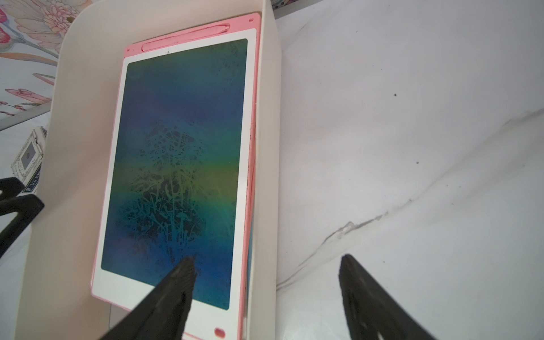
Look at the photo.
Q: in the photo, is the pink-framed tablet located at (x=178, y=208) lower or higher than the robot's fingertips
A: higher
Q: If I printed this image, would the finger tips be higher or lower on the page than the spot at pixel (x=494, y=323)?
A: higher
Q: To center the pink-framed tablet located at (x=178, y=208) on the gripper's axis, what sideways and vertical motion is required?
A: 8.6 cm left, 3.1 cm down
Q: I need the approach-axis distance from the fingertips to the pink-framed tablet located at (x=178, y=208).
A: 8.4 cm
